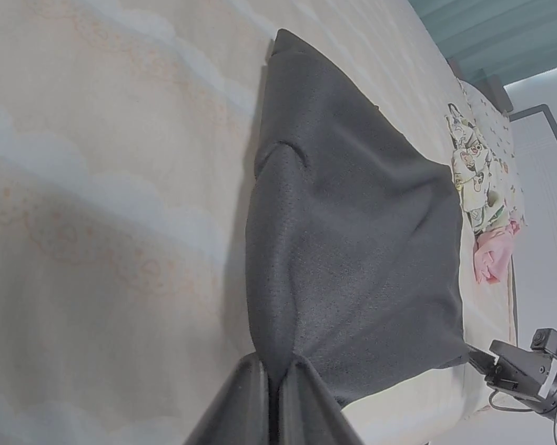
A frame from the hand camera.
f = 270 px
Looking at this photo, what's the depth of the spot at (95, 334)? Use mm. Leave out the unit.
69

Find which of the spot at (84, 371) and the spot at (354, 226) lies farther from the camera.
spot at (354, 226)

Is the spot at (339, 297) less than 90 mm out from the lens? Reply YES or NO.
NO

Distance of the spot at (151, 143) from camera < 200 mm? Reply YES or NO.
YES

